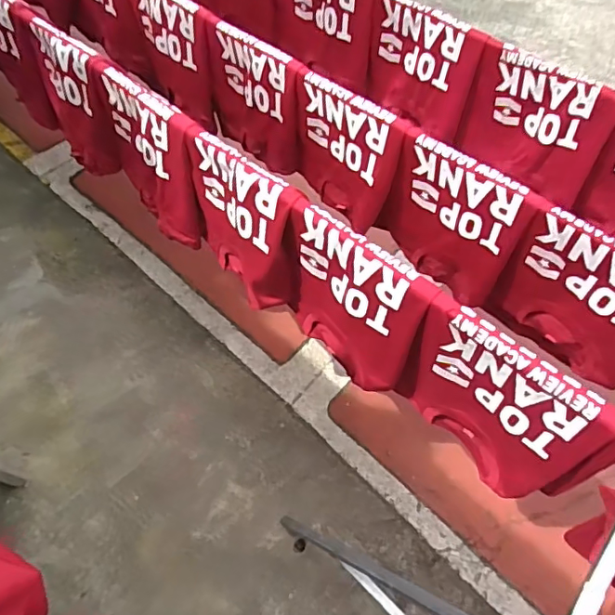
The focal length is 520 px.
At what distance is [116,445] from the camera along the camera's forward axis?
140.4 centimetres

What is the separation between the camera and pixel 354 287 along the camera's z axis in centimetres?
92.2

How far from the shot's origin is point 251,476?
4.440ft

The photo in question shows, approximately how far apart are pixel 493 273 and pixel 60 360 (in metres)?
1.214

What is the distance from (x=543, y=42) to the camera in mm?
2325

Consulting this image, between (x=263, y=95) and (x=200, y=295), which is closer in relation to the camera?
(x=263, y=95)

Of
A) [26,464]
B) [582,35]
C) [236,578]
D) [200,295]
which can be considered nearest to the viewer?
[236,578]

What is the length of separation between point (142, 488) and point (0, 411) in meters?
0.478

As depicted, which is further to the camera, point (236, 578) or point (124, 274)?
point (124, 274)

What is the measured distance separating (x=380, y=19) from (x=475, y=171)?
0.631 meters

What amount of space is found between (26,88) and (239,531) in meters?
1.345

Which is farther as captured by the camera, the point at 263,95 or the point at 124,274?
the point at 124,274

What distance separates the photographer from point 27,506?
4.394ft

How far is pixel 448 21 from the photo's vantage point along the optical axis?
122.1 cm

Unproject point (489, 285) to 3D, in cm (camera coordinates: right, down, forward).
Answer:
(39.2, -4.7, 111.8)

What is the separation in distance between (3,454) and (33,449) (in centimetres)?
7.8

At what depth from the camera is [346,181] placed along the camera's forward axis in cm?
124.5

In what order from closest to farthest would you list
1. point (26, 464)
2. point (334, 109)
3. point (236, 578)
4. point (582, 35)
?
point (334, 109), point (236, 578), point (26, 464), point (582, 35)

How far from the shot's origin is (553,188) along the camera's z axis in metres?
1.280

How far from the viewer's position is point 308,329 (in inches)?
45.55

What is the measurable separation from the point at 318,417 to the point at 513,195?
2.561ft

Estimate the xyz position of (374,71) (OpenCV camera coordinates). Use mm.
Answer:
(190, -663, 1459)

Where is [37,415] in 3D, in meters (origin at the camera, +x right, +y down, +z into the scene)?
(-0.751, 0.301, 1.443)
